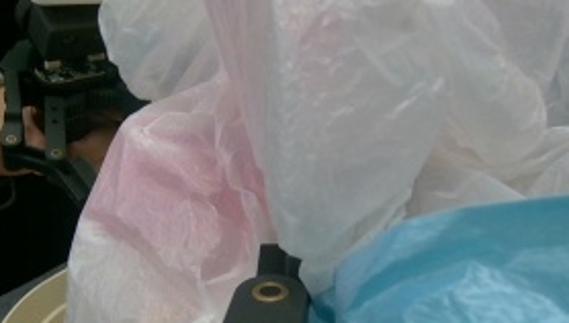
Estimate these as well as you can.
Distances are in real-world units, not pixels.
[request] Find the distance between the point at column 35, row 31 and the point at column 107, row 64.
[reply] 44 mm.
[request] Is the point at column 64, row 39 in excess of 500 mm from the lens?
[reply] No.
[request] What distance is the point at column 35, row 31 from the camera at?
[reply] 254 mm.
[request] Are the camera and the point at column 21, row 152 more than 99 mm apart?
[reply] Yes.
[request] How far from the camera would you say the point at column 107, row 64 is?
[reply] 288 mm.
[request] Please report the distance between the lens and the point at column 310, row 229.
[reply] 89 mm.
